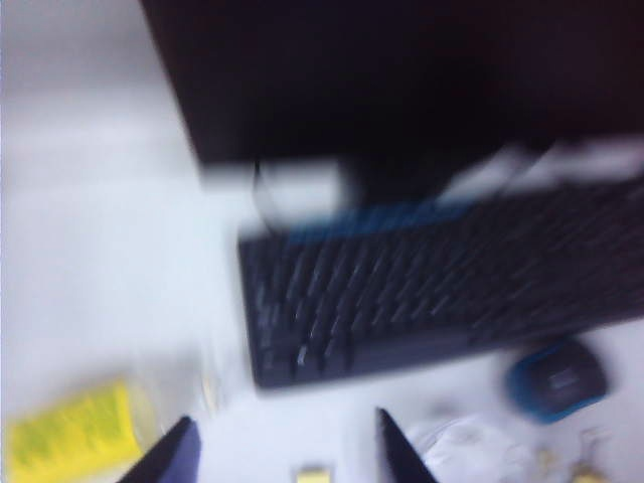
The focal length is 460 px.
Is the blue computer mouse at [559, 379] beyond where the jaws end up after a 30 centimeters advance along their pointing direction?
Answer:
no
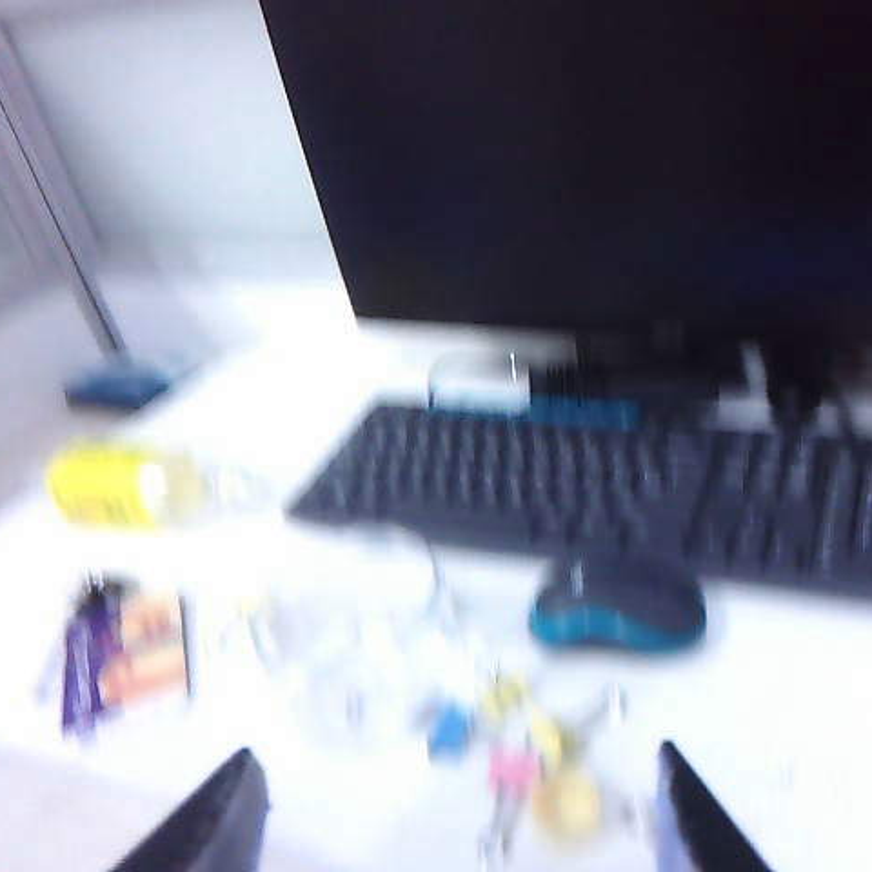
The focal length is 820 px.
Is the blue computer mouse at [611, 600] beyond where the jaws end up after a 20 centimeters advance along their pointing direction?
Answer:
yes
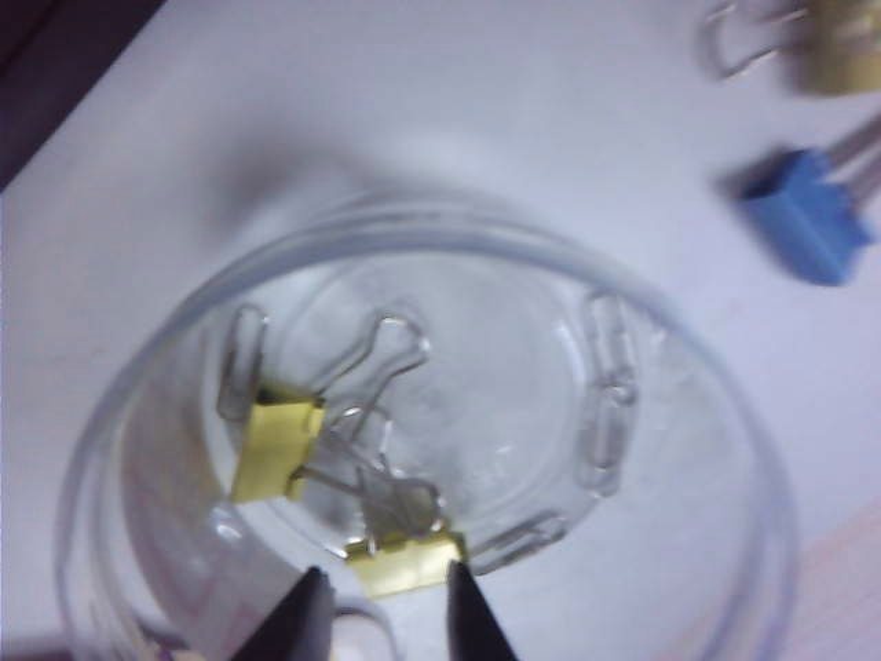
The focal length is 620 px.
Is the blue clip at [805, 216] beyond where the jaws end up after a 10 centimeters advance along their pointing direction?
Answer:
no
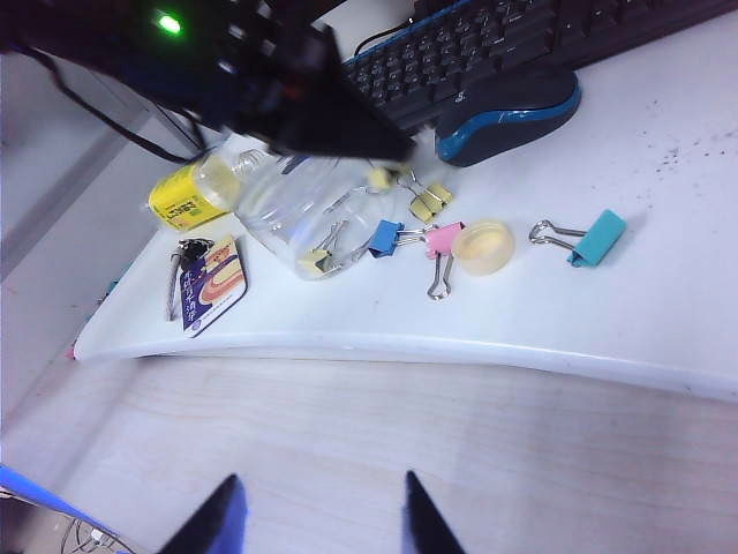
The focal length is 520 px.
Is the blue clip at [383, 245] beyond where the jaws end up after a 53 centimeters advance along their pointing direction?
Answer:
no
